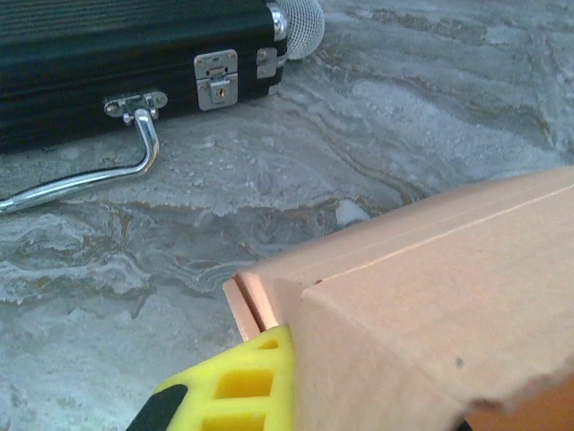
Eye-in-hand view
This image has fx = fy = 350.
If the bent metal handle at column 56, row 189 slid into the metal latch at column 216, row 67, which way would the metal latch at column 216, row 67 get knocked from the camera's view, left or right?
Right

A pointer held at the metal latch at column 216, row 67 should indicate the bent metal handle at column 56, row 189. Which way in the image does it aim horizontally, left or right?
Left

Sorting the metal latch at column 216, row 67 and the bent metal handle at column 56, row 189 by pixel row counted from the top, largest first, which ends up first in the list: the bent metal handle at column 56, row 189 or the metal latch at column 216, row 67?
The bent metal handle

